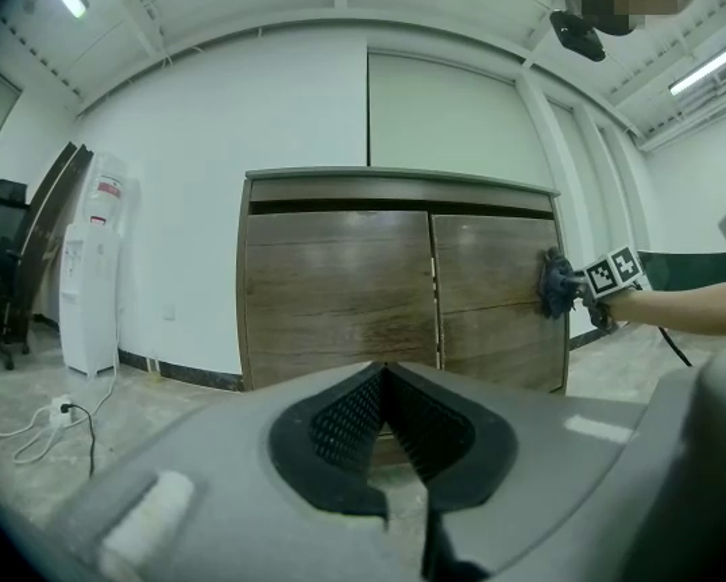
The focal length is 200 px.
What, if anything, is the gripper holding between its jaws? Nothing.
Find the distance between the spot seen at column 556, row 285 and the camera. Close to 348 millimetres.
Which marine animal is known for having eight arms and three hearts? The octopus.
Tell me if the point at column 419, row 124 is farther away than the point at column 522, row 270. (Y/N) Y
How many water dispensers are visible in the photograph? There is one water dispenser visible.
Compute the depth of the point at column 536, row 107 in camera coordinates. Roughly 972 millimetres from the viewpoint.
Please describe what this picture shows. The picture shows a wide-angle view over a gripper with black textured fingers in a white-walled room, facing a brown wooden cabinet, with a water dispenser to the left and a person's arm bearing black-and-white square markers reaching in from the right.
